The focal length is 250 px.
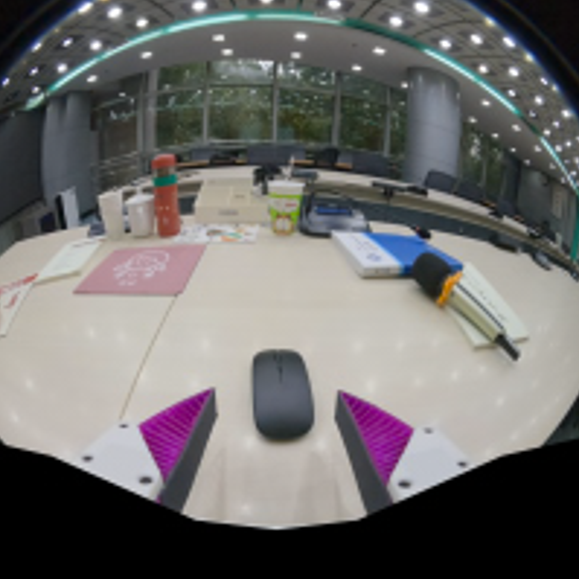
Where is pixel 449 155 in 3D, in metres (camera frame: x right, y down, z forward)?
(2.591, -2.162, 3.019)

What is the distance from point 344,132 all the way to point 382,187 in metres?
4.071

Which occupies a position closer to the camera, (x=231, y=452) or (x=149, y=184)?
(x=231, y=452)

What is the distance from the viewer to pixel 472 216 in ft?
5.891

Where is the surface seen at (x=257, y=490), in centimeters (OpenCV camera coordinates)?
(-2.4, 16.5, 16.0)

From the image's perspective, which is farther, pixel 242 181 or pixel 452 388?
pixel 242 181

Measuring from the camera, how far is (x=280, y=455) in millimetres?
192

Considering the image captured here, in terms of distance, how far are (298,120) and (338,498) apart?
5.684 metres

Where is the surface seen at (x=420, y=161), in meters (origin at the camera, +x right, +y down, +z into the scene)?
(2.139, -2.082, 3.331)

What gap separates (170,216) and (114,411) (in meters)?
0.525

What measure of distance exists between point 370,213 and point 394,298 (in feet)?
7.225

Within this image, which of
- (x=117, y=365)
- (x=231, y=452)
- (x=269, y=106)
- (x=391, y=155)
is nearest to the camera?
(x=231, y=452)

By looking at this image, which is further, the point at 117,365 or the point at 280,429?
the point at 117,365

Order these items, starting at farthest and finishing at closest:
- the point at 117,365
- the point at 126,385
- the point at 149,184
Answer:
the point at 149,184 → the point at 117,365 → the point at 126,385

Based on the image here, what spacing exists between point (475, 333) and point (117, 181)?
6053 millimetres

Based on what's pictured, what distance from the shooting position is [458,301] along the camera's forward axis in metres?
0.376

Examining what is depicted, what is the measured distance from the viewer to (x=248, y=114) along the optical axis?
13.808 ft

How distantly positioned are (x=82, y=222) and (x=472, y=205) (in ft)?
19.721

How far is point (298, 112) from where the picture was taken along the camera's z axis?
14.276 ft

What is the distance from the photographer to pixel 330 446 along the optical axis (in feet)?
0.660

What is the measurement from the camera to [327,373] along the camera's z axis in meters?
0.279

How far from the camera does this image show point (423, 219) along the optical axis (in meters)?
2.405

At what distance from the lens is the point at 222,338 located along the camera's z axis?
317mm
